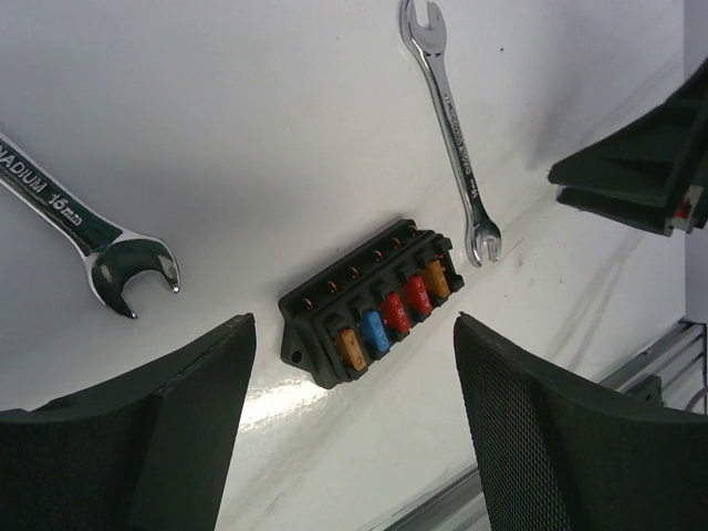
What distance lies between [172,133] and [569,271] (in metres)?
0.341

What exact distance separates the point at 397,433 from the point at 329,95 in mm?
194

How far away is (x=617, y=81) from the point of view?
432 millimetres

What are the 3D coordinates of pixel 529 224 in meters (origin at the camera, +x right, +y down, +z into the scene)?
(0.138, -0.034, 0.339)

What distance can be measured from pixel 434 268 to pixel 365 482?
129 millimetres

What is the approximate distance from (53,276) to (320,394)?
0.427 ft

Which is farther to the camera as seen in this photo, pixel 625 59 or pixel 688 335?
pixel 688 335

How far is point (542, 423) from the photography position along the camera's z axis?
0.084m

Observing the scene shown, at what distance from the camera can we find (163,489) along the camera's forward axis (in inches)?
3.29

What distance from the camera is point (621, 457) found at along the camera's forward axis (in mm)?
63

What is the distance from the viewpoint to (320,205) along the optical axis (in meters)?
0.219

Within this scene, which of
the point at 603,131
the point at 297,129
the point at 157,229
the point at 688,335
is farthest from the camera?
the point at 688,335

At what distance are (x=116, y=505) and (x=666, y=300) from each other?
649 millimetres

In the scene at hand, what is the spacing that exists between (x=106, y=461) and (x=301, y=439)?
0.162 meters

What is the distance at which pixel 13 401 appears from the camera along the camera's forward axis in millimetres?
145

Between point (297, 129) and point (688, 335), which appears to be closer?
point (297, 129)

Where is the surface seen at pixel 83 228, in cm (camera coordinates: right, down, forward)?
(-9.6, -1.4, 15.3)

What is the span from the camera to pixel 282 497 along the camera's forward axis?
0.694 ft

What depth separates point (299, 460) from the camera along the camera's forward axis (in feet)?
0.710

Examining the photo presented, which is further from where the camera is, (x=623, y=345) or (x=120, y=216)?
(x=623, y=345)

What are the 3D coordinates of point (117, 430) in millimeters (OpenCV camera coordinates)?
(-37, 26, 68)

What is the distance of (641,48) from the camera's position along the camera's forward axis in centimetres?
46.5

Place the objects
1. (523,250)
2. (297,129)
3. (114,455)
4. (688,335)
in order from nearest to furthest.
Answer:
(114,455), (297,129), (523,250), (688,335)
